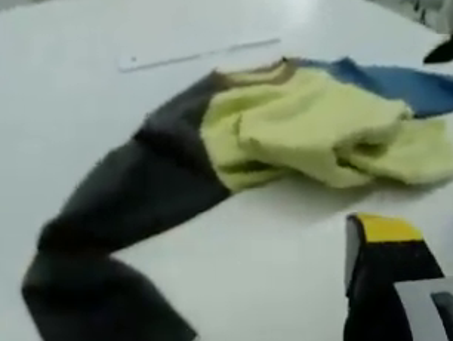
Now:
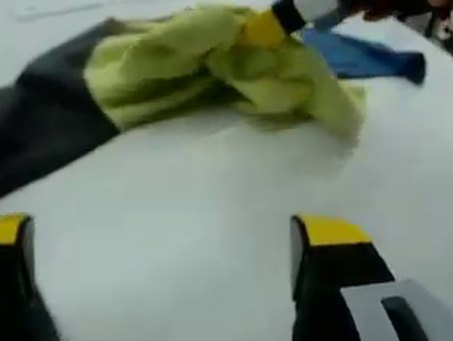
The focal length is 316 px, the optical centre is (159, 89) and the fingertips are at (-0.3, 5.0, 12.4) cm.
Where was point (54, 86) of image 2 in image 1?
[172, 144]
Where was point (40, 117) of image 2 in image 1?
[160, 175]
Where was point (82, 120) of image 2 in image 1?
[203, 177]
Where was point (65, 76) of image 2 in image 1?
[183, 134]
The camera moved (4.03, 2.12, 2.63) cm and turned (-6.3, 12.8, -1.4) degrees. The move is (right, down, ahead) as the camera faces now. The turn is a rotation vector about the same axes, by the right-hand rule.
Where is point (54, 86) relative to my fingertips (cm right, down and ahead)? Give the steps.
In image 1: (172, 144)
Lens distortion: too large to triangulate
Depth by eye ≈ 27.6 cm
Right of the camera ≈ -9.6 cm
Down from the camera ≈ -0.2 cm
From the fingertips = (right, down, depth) − fingertips = (-9.6, -0.2, 27.6) − (-0.3, 5.0, 12.4) = (-9.3, -5.2, 15.2) cm
Between the fingers? no
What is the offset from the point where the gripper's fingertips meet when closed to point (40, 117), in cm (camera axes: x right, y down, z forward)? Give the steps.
In image 1: (160, 175)
Lens distortion: too large to triangulate
Depth by eye ≈ 24.7 cm
Right of the camera ≈ -9.8 cm
Down from the camera ≈ 2.3 cm
From the fingertips = (right, down, depth) − fingertips = (-9.8, 2.3, 24.7) − (-0.3, 5.0, 12.4) = (-9.5, -2.7, 12.3) cm
Between the fingers? no
